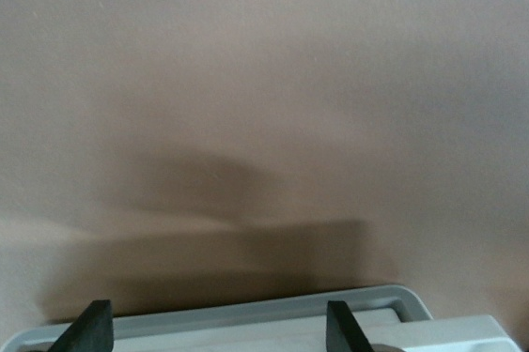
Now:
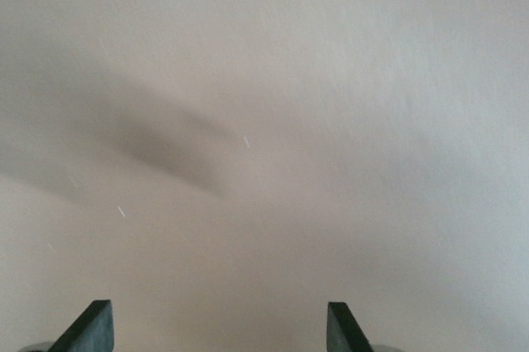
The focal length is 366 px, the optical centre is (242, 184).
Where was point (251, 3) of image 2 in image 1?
out of view
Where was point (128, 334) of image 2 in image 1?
[82, 197]
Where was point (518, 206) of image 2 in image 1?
out of view
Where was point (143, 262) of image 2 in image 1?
[50, 59]
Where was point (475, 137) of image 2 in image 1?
out of view
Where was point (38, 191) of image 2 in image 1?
out of view
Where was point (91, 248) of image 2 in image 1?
out of view
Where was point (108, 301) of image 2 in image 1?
on the gripper
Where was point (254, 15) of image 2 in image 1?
out of view
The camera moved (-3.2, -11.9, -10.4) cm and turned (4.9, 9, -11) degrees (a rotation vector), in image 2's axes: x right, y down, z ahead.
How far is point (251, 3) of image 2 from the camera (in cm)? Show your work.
In image 1: out of view, so can't triangulate
Estimated depth ~ 18.9 cm
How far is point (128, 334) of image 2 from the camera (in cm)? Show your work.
In image 1: (82, 197)
Lens distortion: small
Corrected for the turn = (82, 197) rotated by (-4.9, -9, 11) degrees = (5, 191)
Disparity in y = 191 - 334 = -143 px
Pixels from centre = 191 - 184 = 7 px
Depth = (focal length * move down - pixels from centre * move ahead) / disparity = (366 * (-11.9) - 7 * (-10.4)) / (-143) = (-4355.4 - (-72.8)) / (-143) = -4282.6 / (-143) = 29.9 cm
